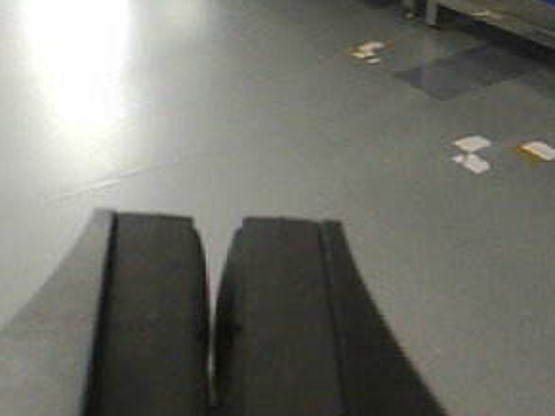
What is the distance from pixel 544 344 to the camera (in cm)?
152.9

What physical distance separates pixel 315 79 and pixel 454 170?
479 millimetres

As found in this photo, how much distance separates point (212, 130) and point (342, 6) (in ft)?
2.507

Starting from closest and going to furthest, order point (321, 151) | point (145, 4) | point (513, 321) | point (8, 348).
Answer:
1. point (8, 348)
2. point (513, 321)
3. point (321, 151)
4. point (145, 4)

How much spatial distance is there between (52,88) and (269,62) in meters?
0.541

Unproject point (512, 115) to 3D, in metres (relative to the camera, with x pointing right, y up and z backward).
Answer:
(0.509, 0.205, -2.118)

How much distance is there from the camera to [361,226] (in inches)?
69.79

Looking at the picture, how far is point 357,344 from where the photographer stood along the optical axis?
96 millimetres

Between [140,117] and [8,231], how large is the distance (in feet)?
1.550

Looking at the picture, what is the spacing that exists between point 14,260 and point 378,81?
1.002m

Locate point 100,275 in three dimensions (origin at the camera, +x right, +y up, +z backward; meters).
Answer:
(-0.019, -0.007, -0.099)

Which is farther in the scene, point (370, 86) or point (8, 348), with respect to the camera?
point (370, 86)

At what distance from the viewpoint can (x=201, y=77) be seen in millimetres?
2261

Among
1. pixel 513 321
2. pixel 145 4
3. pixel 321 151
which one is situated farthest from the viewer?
pixel 145 4

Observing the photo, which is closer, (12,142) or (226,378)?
(226,378)

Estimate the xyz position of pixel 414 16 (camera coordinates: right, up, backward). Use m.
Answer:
(0.373, 0.519, -2.569)

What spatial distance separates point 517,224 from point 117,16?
1299 millimetres

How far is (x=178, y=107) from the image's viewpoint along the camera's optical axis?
7.018 ft

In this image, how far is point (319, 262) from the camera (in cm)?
10.8

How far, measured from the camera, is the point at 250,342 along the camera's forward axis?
9.3cm

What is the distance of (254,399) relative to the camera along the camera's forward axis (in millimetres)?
86

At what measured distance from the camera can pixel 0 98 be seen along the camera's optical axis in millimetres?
2160
